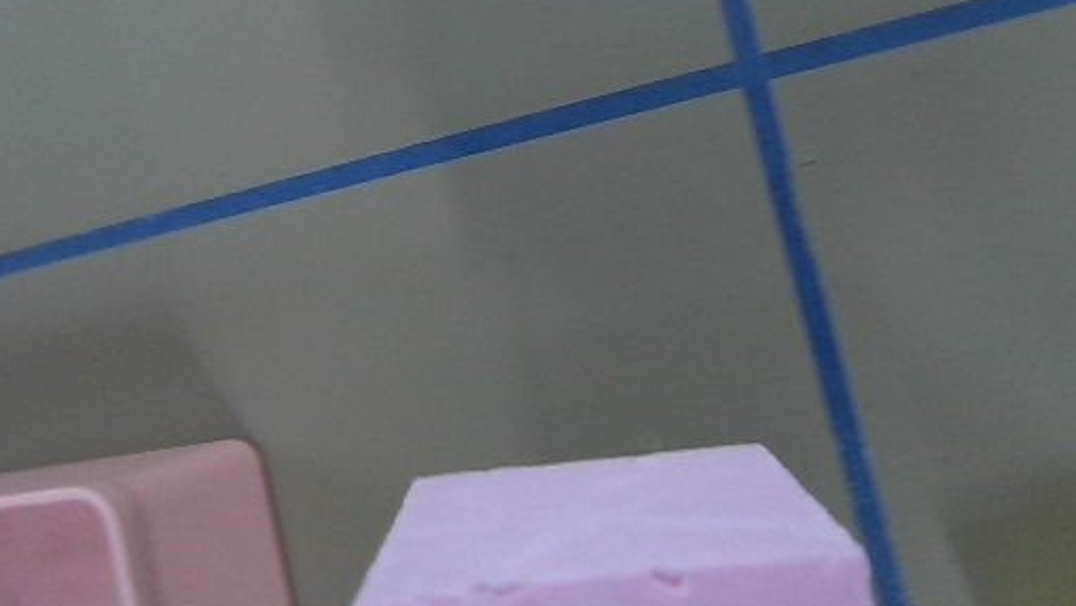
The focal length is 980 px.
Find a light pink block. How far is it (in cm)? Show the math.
Location: (674, 571)
Opposite edges: (373, 566), (867, 566)
Size in pixels = 867 - 373 = 494 px
Actual size ≈ 5.7 cm
Distance from the camera = focal length * actual size / size in pixels = 980 * 5.7 / 494 = 11.3 cm
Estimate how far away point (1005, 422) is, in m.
0.339
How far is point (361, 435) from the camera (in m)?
0.406
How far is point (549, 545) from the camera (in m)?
0.118
